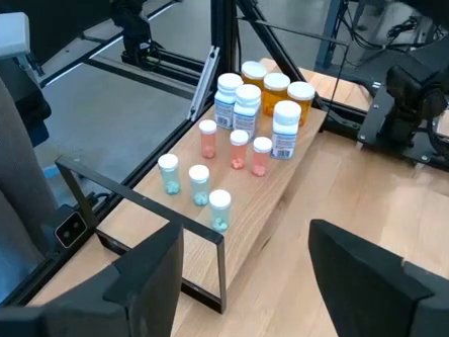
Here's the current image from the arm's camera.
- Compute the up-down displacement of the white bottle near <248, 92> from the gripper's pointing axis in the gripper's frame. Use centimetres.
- I'd say 0.6 cm up.
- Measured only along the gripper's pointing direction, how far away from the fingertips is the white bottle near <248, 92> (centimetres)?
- Approximately 42.9 cm.
